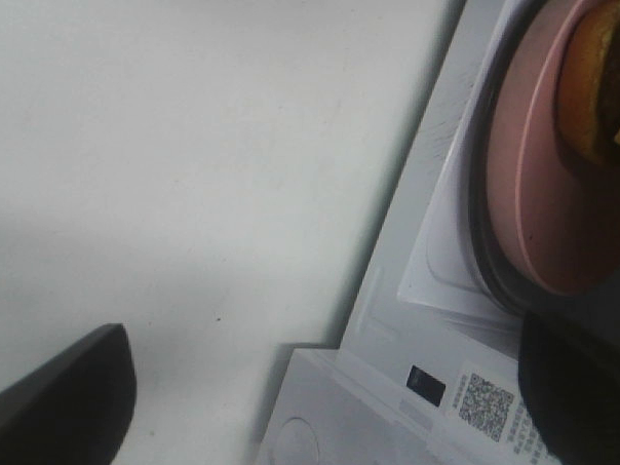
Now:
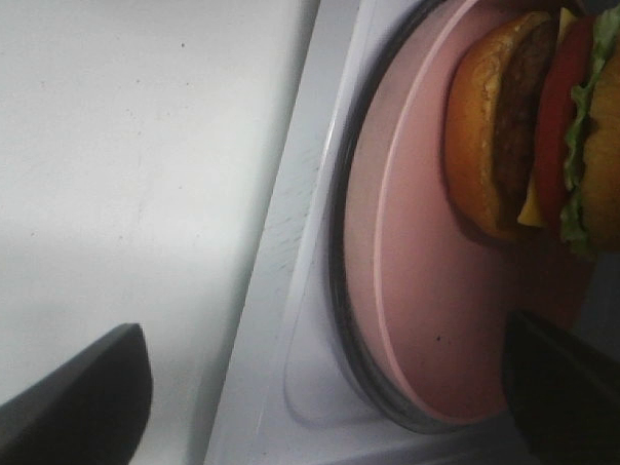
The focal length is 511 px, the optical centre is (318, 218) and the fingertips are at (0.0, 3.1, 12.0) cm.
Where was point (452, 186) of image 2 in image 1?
[560, 116]
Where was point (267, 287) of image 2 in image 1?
[420, 172]
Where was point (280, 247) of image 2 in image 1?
[434, 143]
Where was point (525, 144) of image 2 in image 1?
out of view
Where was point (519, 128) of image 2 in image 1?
out of view
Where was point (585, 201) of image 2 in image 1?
out of view
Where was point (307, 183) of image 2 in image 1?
[462, 96]
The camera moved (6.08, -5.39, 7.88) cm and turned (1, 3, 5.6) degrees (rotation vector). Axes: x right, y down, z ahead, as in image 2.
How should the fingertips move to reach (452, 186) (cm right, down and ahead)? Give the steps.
In image 1: (560, 116)
Lens distortion: small
Corrected for the turn = (560, 116) rotated by (-1, -3, -5.6) degrees = (517, 106)
Disparity in y = 106 − 186 = -80 px
Pixels from centre = 106 − 218 = -112 px
Depth = (focal length × move down − pixels from centre × move ahead) ÷ disparity = (511 × (-5.39) − (-112) × 7.88) ÷ (-80) = (-2754.29 − (-882.56)) ÷ (-80) = -1871.73 ÷ (-80) = 23.4 cm
Right of the camera = (x − centre x) × depth ÷ focal length = (452 − 318) × 23.4 ÷ 511 = 6.1 cm
Down from the camera = (y − centre y) × depth ÷ focal length = (186 − 218) × 23.4 ÷ 511 = -1.5 cm
Offset = (right, down, depth) − fingertips = (6.1, -1.5, 23.4) − (0.0, 3.1, 12.0) = (6.1, -4.6, 11.4) cm
If I closed now, would that point be between the fingertips? no
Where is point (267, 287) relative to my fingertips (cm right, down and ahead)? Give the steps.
In image 1: (420, 172)
Lens distortion: small
Corrected for the turn = (420, 172) rotated by (-1, -3, -5.6) degrees = (388, 173)
Disparity in x = 388 − 267 = 121 px
Pixels from centre = 388 − 318 = 70 px
Depth = (focal length × move right − pixels from centre × move ahead) ÷ disparity = (511 × 6.08 − 70 × 7.88) ÷ 121 = (3106.88 − 551.6) ÷ 121 = 2555.28 ÷ 121 = 21.1 cm
Right of the camera = (x − centre x) × depth ÷ focal length = (267 − 318) × 21.1 ÷ 511 = -2.1 cm
Down from the camera = (y − centre y) × depth ÷ focal length = (287 − 218) × 21.1 ÷ 511 = 2.8 cm
Offset = (right, down, depth) − fingertips = (-2.1, 2.8, 21.1) − (0.0, 3.1, 12.0) = (-2.1, -0.3, 9.1) cm
If I closed now, would that point be between the fingertips? no
